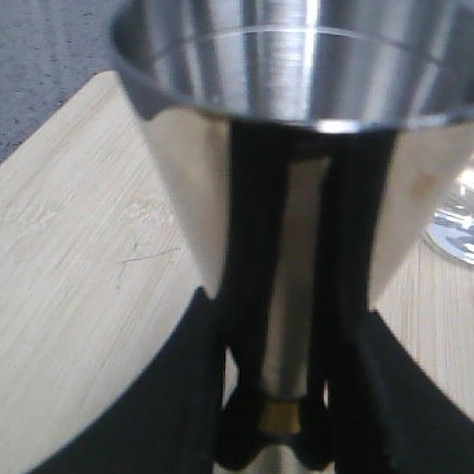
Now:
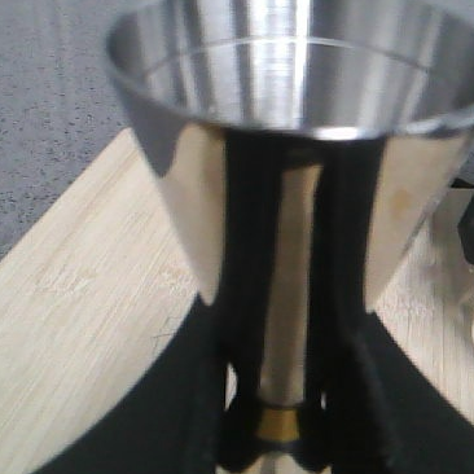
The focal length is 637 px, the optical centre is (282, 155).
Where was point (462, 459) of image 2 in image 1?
on the gripper
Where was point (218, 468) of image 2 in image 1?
on the gripper
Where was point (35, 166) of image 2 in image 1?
[9, 115]
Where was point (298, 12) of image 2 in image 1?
moved
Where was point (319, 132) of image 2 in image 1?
moved
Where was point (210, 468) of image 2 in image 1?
on the gripper
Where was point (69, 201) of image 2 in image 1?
[38, 141]
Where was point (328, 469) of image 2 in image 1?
on the gripper
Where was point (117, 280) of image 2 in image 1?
[85, 211]
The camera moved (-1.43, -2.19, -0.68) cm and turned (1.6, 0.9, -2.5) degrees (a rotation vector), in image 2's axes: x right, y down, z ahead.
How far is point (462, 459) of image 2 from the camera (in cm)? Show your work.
Same point in image 1: it moves with the camera, so can't triangulate
Estimated depth ≈ 6.8 cm
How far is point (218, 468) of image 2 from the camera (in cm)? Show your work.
Same point in image 1: it moves with the camera, so can't triangulate
Estimated depth ≈ 6.5 cm
